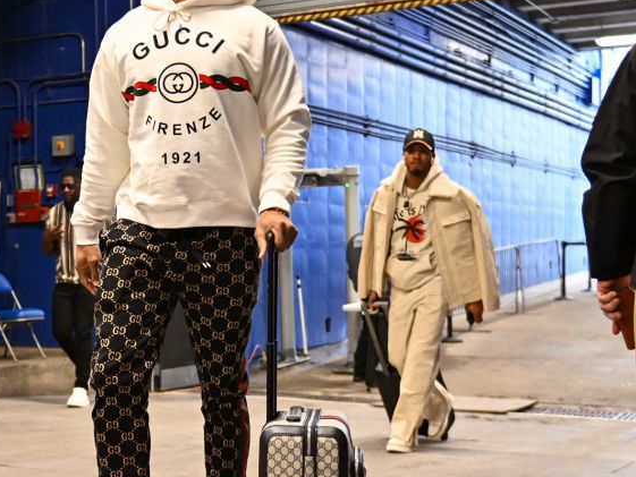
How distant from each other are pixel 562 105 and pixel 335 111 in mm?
11594

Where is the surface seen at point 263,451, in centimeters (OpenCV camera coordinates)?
(-14, 53, 289)

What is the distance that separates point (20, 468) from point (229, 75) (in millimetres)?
2902

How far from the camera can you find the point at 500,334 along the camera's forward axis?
13895mm

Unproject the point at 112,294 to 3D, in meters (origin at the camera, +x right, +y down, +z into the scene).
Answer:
(-0.55, 0.15, 3.11)

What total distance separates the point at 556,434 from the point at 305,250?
6052 mm

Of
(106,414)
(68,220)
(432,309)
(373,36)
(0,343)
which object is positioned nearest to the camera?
(106,414)

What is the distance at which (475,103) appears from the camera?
734 inches

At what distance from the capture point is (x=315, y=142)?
13.2 metres

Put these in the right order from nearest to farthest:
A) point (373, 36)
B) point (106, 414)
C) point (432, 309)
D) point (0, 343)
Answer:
point (106, 414), point (432, 309), point (0, 343), point (373, 36)

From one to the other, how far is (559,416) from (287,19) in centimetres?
483

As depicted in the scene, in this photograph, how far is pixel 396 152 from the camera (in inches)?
619

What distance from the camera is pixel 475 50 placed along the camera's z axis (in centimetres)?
1831

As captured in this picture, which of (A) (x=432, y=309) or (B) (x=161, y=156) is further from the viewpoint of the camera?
(A) (x=432, y=309)

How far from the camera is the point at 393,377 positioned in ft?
21.9

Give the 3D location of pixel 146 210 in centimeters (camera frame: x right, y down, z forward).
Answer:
(-46, -8, 313)

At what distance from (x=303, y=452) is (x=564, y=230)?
22.8 meters

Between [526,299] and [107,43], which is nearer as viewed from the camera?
[107,43]

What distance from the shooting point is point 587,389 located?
402 inches

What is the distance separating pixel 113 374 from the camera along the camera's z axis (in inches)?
119

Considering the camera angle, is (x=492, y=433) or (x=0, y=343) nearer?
(x=492, y=433)

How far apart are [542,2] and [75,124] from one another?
1002cm

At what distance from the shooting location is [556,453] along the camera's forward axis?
6400 millimetres
